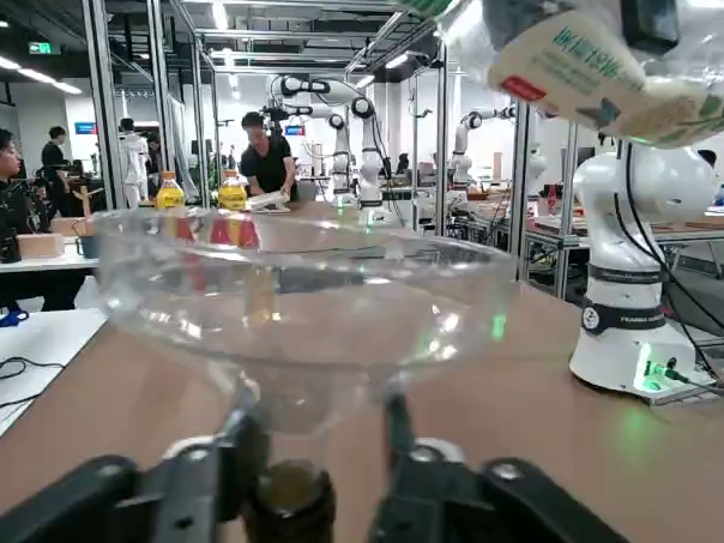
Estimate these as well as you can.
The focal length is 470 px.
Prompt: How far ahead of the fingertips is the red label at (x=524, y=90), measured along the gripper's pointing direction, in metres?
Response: Approximately 0.154 metres.

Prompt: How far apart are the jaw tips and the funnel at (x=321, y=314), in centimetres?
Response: 5.5 centimetres.

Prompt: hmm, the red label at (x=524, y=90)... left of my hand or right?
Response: My answer: right.

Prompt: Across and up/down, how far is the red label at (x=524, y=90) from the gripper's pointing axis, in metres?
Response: Move the gripper 0.115 metres to the right and 0.140 metres up.

